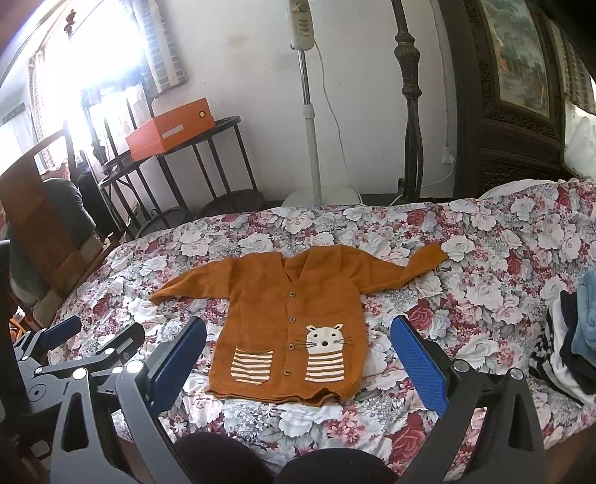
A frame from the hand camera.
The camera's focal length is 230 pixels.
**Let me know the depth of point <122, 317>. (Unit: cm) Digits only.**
48.6

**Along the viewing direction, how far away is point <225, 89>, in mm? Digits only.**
1168

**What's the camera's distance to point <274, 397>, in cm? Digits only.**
33.9

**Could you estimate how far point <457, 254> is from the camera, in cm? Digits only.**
48.8

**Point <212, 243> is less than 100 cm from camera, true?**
yes

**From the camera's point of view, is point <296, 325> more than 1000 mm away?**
no

